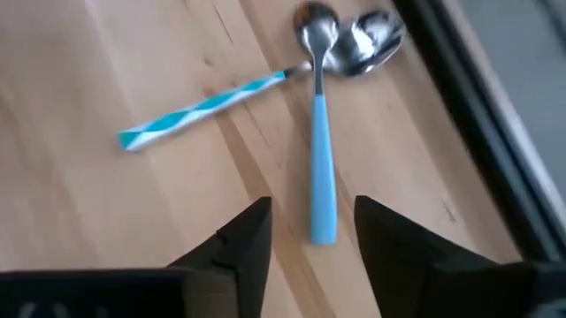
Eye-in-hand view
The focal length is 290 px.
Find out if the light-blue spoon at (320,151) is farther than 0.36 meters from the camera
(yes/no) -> No.
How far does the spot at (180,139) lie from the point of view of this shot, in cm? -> 16.8
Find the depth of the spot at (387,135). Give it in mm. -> 182
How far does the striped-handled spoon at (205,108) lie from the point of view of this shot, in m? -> 0.162
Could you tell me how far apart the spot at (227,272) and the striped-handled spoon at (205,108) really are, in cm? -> 12.4
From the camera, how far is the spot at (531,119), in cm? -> 19.4
